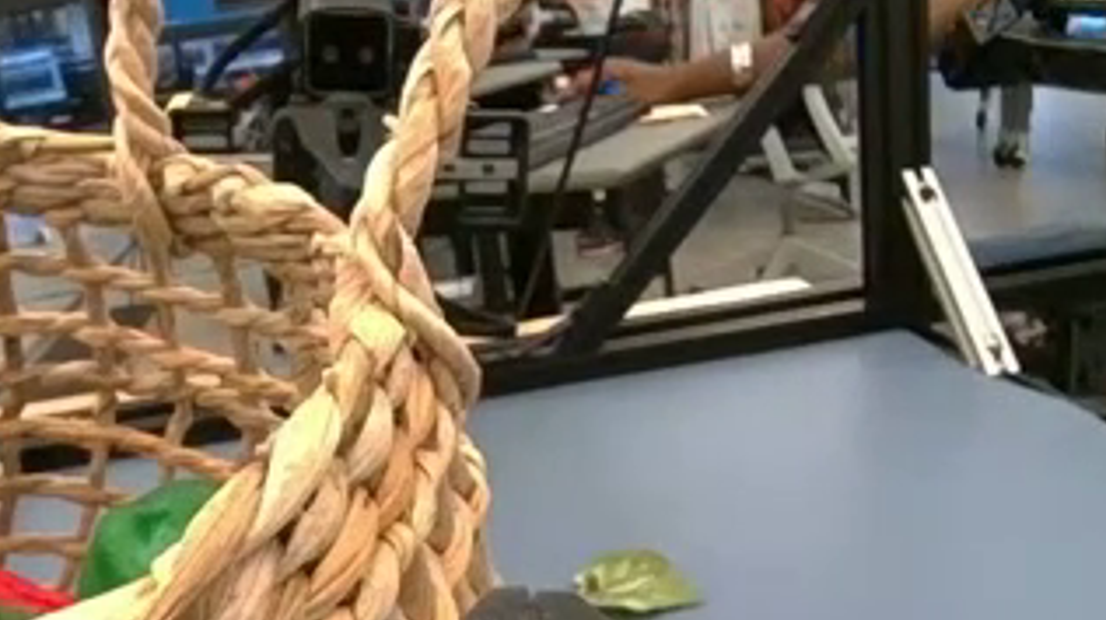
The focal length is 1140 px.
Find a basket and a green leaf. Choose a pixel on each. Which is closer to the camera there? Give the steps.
Basket: at (250, 317), depth ≈ 29.1 cm
Green leaf: at (631, 583), depth ≈ 47.2 cm
Comparison: 29.1 < 47.2
Closer to the camera: basket
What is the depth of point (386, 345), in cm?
16.6
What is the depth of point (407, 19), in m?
0.612
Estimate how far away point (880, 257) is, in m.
0.739
